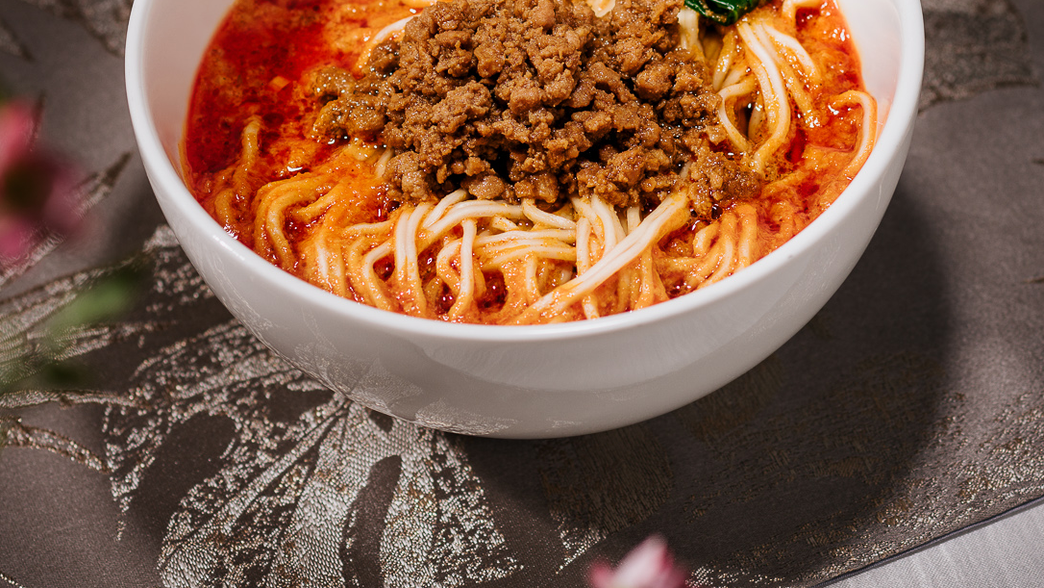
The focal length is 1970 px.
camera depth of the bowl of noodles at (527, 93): 327 mm
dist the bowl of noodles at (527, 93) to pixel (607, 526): 76 mm
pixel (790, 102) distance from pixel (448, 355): 84 mm
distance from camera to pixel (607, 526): 338 mm
